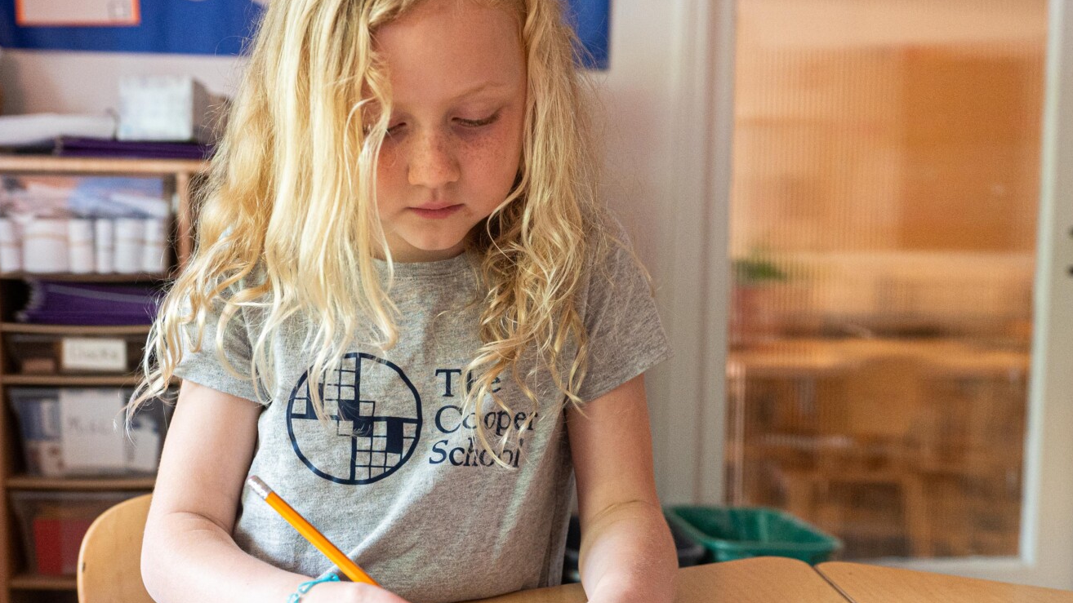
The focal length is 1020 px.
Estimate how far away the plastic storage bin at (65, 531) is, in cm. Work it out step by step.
Endpoints: (12, 493), (137, 495)
Physical span ≈ 25.0 cm
Span in the image = √((137 - 12)² + (495 - 493)²) = 125 px
Depth = focal length · physical span / span in the image = 1020 · 25.0 / 125 = 204.0 cm
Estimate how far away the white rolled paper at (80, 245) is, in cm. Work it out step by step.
Endpoints: (79, 218), (82, 273)
Physical span ≈ 10.6 cm
Span in the image = √((82 - 79)² + (273 - 218)²) = 55 px
Depth = focal length · physical span / span in the image = 1020 · 10.6 / 55 = 196.6 cm
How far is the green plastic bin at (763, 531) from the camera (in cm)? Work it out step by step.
Endpoints: (684, 535), (837, 538)
Physical span ≈ 33.8 cm
Span in the image = √((837 - 684)² + (538 - 535)²) = 153 px
Depth = focal length · physical span / span in the image = 1020 · 33.8 / 153 = 225.3 cm
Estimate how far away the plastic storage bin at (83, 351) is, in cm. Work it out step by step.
Endpoints: (9, 353), (142, 353)
Physical span ≈ 26.1 cm
Span in the image = 142 - 9 = 133 px
Depth = focal length · physical span / span in the image = 1020 · 26.1 / 133 = 200.2 cm
